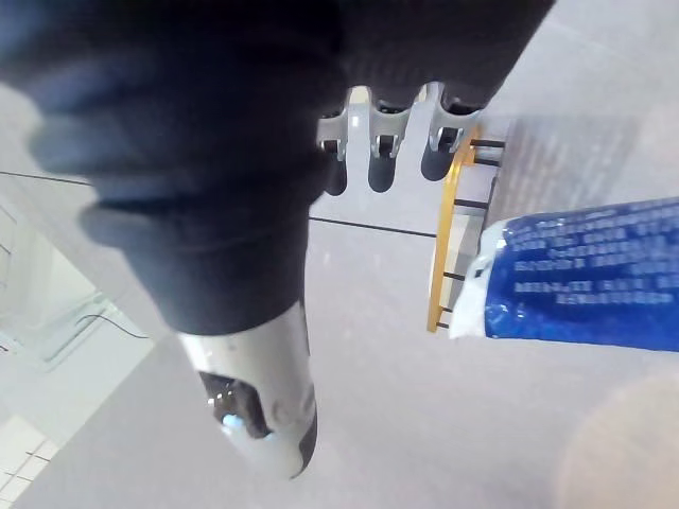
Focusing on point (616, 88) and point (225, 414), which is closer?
point (225, 414)

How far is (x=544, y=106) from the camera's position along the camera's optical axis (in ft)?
1.075

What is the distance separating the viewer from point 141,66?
0.038m

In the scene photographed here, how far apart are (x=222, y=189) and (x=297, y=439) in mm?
76

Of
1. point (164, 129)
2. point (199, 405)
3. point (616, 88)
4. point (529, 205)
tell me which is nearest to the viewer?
point (164, 129)

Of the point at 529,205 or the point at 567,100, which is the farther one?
the point at 529,205

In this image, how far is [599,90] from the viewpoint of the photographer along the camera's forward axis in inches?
11.80

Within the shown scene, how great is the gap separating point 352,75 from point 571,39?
348 millimetres

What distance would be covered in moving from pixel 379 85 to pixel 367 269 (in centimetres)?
53.9

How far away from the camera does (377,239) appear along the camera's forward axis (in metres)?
0.548

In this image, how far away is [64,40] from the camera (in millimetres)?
35

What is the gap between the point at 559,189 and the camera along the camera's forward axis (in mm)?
374

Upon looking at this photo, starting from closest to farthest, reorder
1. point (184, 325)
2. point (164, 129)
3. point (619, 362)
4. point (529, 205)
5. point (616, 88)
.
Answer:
point (164, 129) < point (184, 325) < point (616, 88) < point (529, 205) < point (619, 362)

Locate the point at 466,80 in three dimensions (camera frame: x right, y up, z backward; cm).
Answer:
(3.2, 4.4, -7.7)

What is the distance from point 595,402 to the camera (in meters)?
0.593

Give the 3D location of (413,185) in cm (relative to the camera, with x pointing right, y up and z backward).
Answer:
(11.7, 11.4, -45.3)

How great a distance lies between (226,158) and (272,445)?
3.69 inches

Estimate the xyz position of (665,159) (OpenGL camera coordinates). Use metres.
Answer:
(0.332, 0.105, -0.310)

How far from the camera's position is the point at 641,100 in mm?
290

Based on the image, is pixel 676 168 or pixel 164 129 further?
pixel 676 168

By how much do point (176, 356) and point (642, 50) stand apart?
1.405 metres

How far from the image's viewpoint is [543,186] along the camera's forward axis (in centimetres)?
38.0

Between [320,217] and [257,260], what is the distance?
51.3 centimetres
